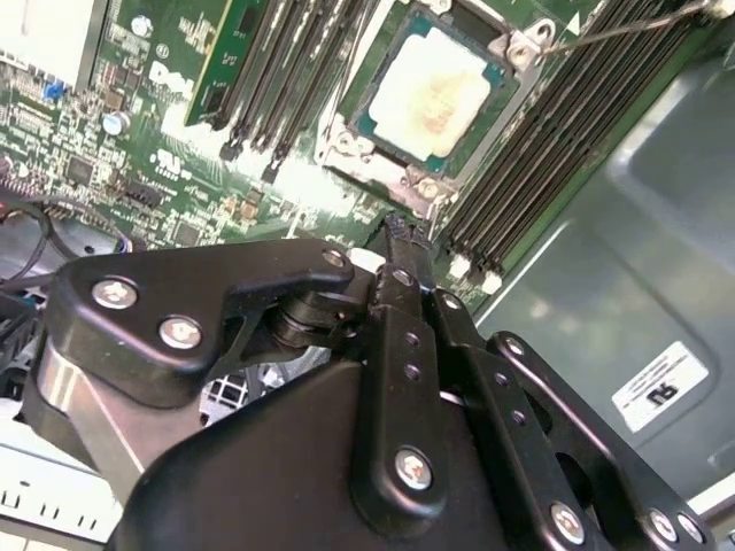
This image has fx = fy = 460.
| 3D dist the cpu cover at (416, 175) to the point at (563, 217) | 0.080m |
| depth of the point at (308, 339) | 0.110m |
| proximity winner the point at (563, 217) vs the point at (649, 327) | the point at (649, 327) |
| the thin metal rod at (652, 23) z-depth | 0.187m |
